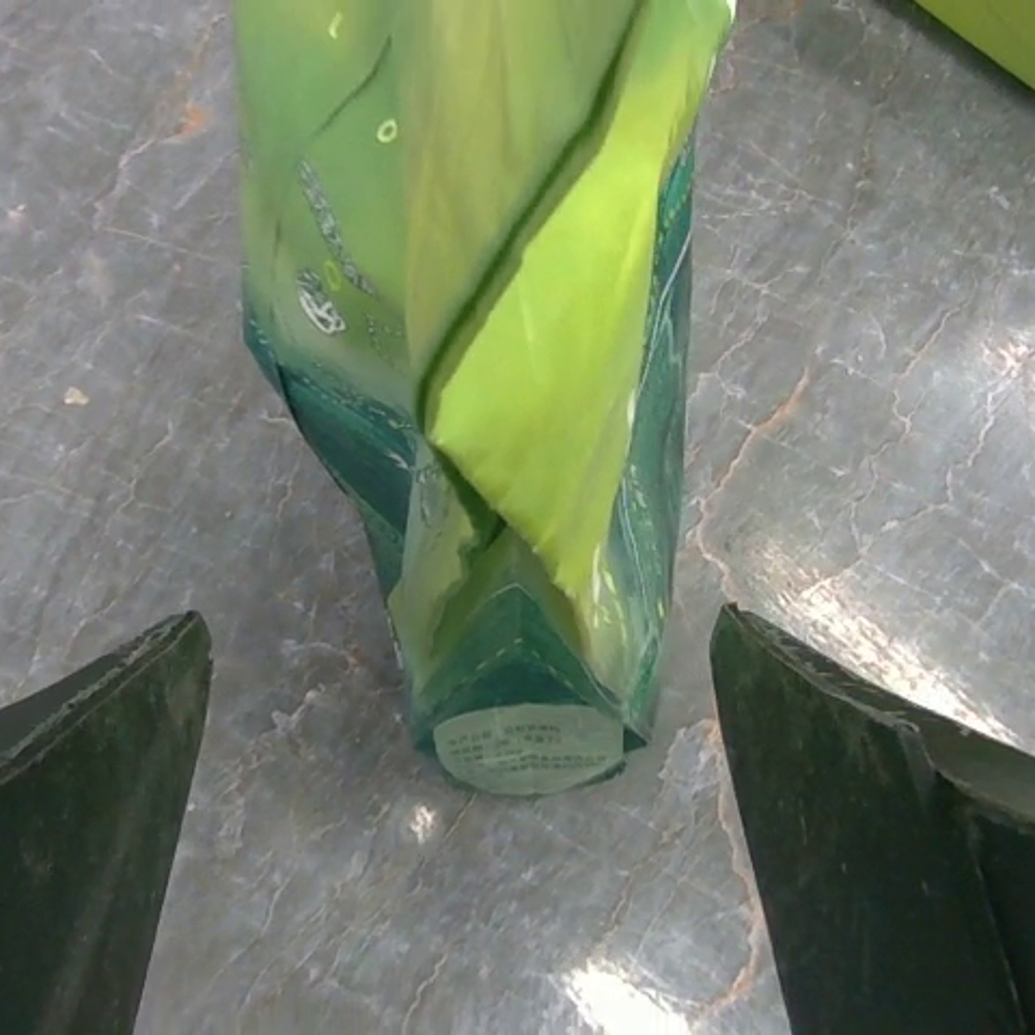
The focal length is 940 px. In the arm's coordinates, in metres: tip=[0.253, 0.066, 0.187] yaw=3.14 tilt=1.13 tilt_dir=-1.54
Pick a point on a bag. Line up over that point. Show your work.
Bag: pixel (468, 128)
Spot straight below the gripper: (476, 658)
Offset right in the picture: about 0.006 m
Offset up in the picture: about 0.036 m
Picture right, in the arm's axes = (cos(yaw), sin(yaw)) = (cos(3.14), sin(3.14)) = (-1.000, 0.002)
Picture up, in the arm's axes = (-sin(yaw), cos(yaw)) = (-0.002, -1.000)
Move = offset right * picture right + offset up * picture up = 0.006 * (-1.000, 0.002) + 0.036 * (-0.002, -1.000) = (-0.006, -0.036) m
Goal = tip + move = (0.253, 0.066) + (-0.006, -0.036) = (0.247, 0.030) m
Distance to move = sqrt((-0.006)^2 + (-0.036)^2) = 0.036 m
Lined up to begin with (within 0.02 m)? 0.036 >= 0.02, so no
